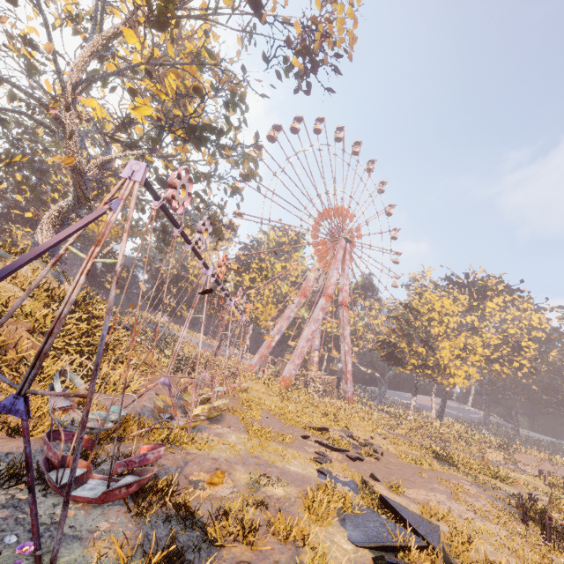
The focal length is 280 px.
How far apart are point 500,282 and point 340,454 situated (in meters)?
55.7

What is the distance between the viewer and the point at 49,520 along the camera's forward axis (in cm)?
474

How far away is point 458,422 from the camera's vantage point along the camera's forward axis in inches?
2859

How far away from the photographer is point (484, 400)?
228 feet

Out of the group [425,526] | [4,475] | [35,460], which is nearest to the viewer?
[4,475]

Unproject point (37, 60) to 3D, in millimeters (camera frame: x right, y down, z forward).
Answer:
(-20067, -18187, 23141)

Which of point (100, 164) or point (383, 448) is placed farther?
point (383, 448)

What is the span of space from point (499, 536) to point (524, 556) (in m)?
0.73

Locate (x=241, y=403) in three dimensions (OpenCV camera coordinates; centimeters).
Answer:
(-291, 861, 2005)

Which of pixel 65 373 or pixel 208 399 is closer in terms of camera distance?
pixel 65 373

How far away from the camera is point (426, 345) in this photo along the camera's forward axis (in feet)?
119

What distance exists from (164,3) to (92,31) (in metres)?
5.62

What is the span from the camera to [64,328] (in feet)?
40.0

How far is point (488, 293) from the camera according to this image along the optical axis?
165ft

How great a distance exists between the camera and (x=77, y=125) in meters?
16.2

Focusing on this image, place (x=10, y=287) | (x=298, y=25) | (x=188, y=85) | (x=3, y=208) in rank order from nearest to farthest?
1. (x=10, y=287)
2. (x=298, y=25)
3. (x=188, y=85)
4. (x=3, y=208)

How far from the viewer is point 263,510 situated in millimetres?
7035

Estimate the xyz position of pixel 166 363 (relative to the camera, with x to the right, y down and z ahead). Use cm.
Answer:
(-928, 653, 2259)

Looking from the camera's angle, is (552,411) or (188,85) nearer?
(188,85)

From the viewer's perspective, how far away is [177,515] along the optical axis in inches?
218

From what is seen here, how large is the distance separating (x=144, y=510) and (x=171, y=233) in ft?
110

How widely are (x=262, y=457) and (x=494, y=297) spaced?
191 ft

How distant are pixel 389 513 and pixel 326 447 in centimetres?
683
